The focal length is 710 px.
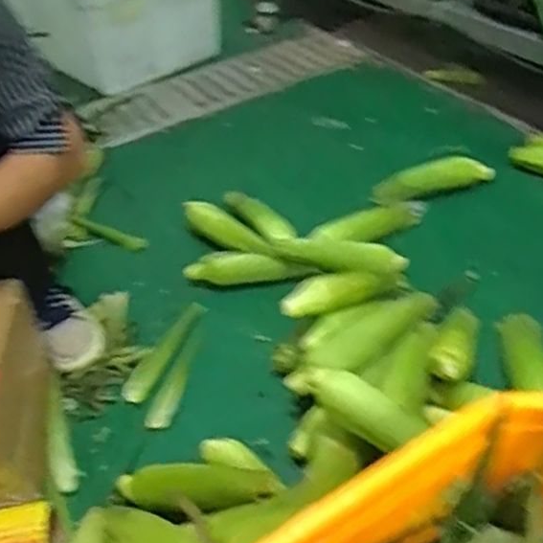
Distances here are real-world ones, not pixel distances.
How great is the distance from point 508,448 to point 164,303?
2.467 feet

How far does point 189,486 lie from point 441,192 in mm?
860

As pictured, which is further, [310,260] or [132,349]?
[310,260]

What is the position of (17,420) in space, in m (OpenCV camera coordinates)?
(-0.344, 0.203, 0.958)

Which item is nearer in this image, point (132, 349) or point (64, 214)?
point (132, 349)

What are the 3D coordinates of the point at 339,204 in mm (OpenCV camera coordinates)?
(178, -176, 1873)

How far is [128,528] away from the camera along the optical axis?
0.877 meters

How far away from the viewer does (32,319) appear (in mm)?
1112

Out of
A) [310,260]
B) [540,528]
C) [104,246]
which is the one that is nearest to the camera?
[540,528]

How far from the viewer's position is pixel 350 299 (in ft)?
3.630

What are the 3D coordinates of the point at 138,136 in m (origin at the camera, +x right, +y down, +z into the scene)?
(-0.342, -0.347, 1.821)

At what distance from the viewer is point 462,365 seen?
0.983m

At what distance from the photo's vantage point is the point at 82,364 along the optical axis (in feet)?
3.957

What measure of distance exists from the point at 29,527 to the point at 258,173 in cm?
116.7

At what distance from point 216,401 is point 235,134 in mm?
886

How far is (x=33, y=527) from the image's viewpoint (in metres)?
0.863

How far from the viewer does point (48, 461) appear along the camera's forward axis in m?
1.027

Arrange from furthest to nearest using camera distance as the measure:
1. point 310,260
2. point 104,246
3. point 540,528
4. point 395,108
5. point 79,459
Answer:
point 395,108 > point 104,246 > point 310,260 > point 79,459 > point 540,528

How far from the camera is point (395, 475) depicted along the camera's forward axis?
2.110ft

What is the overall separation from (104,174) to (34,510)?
37.70 inches

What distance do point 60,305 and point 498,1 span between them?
4.118 feet

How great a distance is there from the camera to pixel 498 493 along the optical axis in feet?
2.279

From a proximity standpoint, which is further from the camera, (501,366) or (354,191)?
(354,191)
